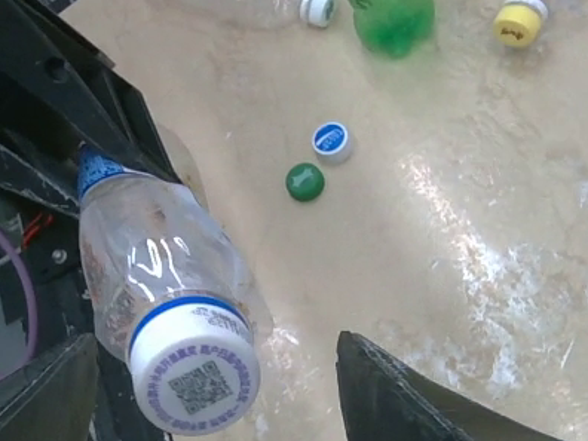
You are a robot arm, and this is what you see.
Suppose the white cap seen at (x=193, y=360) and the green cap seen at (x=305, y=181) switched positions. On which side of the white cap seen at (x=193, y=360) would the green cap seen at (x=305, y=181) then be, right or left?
left
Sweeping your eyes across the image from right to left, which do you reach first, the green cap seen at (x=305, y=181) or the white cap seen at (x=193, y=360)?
the green cap
